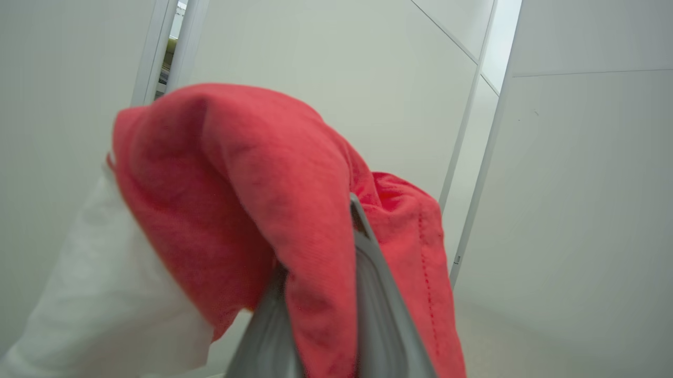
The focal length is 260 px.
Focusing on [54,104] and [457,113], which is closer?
[54,104]

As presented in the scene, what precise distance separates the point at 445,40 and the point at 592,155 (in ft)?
1.880

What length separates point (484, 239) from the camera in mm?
855

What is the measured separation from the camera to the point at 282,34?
548 millimetres

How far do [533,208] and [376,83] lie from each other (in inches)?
24.16

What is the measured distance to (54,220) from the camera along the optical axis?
0.396 metres

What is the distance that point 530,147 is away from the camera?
2.594 feet

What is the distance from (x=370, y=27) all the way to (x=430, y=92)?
1.100ft

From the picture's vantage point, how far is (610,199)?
2.125ft

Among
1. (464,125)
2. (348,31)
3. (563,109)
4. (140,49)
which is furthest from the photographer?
(464,125)

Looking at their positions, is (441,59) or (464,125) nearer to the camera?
(441,59)

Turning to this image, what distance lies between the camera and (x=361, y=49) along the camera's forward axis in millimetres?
678

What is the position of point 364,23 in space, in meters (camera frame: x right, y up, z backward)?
(0.080, 0.429, -0.665)

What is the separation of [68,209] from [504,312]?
1.105m

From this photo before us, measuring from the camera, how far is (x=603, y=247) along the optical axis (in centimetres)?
64.8

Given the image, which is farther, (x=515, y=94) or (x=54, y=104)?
(x=515, y=94)

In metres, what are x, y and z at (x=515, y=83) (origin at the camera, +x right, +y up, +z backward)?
(0.604, 0.349, -0.837)

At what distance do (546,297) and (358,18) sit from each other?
94.4 cm

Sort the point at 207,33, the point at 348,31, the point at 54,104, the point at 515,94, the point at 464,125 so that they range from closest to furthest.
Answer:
the point at 54,104 → the point at 207,33 → the point at 348,31 → the point at 515,94 → the point at 464,125

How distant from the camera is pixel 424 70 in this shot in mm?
844

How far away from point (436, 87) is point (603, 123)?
0.483 meters

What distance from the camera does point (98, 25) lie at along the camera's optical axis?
14.88 inches

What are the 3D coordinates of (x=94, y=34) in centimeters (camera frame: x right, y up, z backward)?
(-37.3, 23.8, -37.8)
